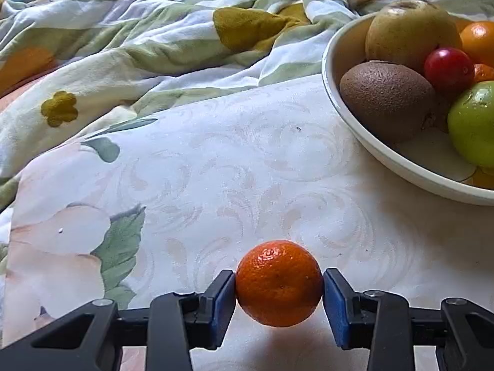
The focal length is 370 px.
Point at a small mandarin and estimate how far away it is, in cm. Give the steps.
Pixel: (279, 283)
Opposite edges: (277, 240), (281, 327)
Span in the image = sqrt((281 - 277)^2 + (327 - 240)^2) = 87 px
Actual span ≈ 3.4 cm
Depth = focal length * actual span / span in the image = 370 * 3.4 / 87 = 14.5 cm
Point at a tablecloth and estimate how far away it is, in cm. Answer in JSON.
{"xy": [230, 164], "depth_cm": 23.3}
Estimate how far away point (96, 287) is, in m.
0.188
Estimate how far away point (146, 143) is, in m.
0.249
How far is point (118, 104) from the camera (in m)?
0.557
